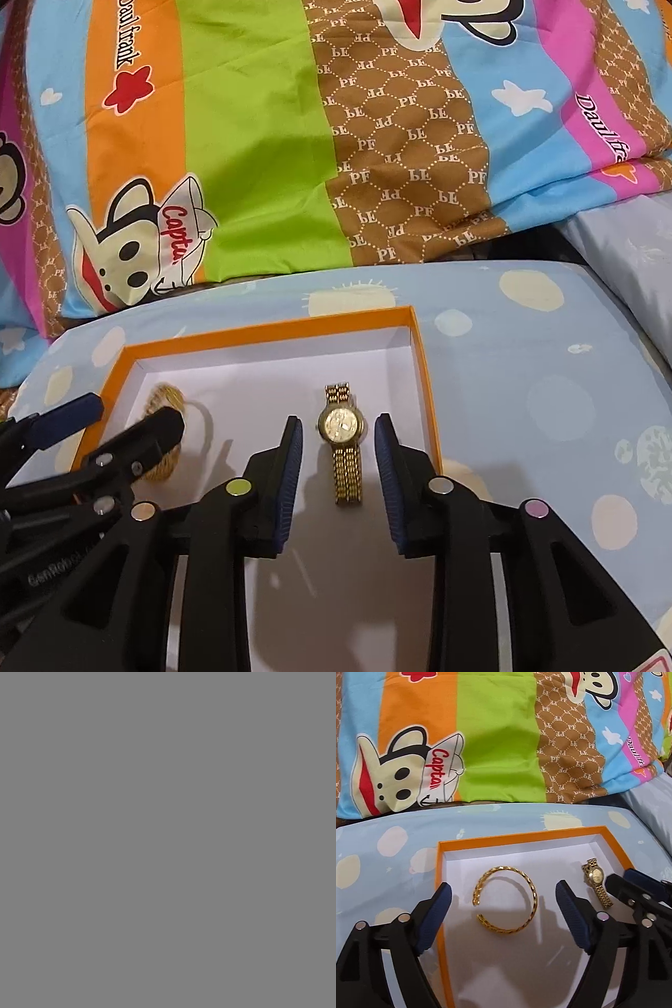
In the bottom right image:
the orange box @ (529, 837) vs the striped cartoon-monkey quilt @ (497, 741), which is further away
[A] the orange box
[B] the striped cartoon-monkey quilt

[B] the striped cartoon-monkey quilt

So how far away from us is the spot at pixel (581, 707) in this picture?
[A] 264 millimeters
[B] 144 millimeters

[A] 264 millimeters

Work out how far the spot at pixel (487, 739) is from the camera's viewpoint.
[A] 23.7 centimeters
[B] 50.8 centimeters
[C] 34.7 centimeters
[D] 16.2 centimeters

[A] 23.7 centimeters

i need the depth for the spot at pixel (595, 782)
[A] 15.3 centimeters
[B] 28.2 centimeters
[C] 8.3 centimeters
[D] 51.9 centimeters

[B] 28.2 centimeters

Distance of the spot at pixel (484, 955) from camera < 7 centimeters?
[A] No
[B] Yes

[A] No

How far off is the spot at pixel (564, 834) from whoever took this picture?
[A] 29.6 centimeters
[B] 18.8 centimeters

[B] 18.8 centimeters

